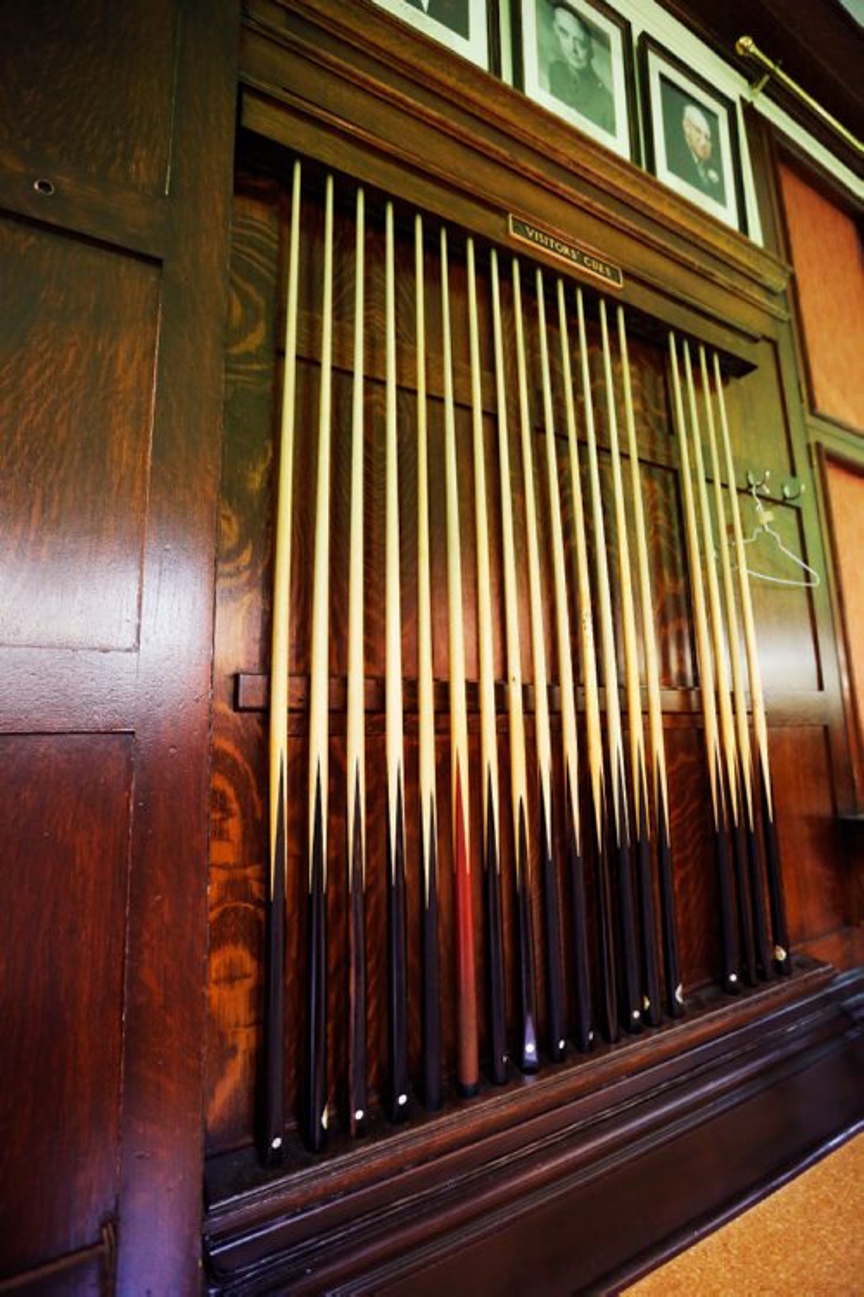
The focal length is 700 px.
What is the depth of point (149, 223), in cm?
93.4
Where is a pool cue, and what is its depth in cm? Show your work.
Position in the image: (282, 714)
Edges: (268, 1156), (296, 168)
Apparent size = √((296 - 268)² + (1156 - 168)²) = 988 px
True size ≈ 128.6 cm
Distance from the camera = focal length × true size / apparent size = 700 × 128.6 / 988 = 91.1 cm
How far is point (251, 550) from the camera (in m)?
1.039
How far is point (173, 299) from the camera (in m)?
0.931
